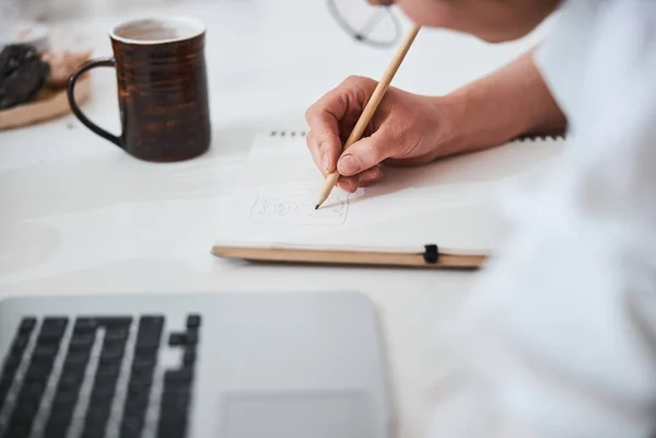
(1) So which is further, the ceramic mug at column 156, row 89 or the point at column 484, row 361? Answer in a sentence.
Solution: Of the ceramic mug at column 156, row 89 and the point at column 484, row 361, the one farther from the camera is the ceramic mug at column 156, row 89.
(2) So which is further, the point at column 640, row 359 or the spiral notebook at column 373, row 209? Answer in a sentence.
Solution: Of the point at column 640, row 359 and the spiral notebook at column 373, row 209, the one farther from the camera is the spiral notebook at column 373, row 209.
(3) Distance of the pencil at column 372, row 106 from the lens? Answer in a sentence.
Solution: From where the picture was taken, the pencil at column 372, row 106 is about 827 millimetres away.
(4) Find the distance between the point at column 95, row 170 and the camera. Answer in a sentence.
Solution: The depth at the point at column 95, row 170 is 888 millimetres.
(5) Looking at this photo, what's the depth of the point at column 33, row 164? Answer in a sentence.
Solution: From the lens, the point at column 33, row 164 is about 895 millimetres away.
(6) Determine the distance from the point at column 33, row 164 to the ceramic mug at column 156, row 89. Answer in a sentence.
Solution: The actual distance between the point at column 33, row 164 and the ceramic mug at column 156, row 89 is close to 123 millimetres.
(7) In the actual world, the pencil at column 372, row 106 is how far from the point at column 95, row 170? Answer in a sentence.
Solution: In the real scene, the pencil at column 372, row 106 and the point at column 95, row 170 are separated by 229 millimetres, point to point.
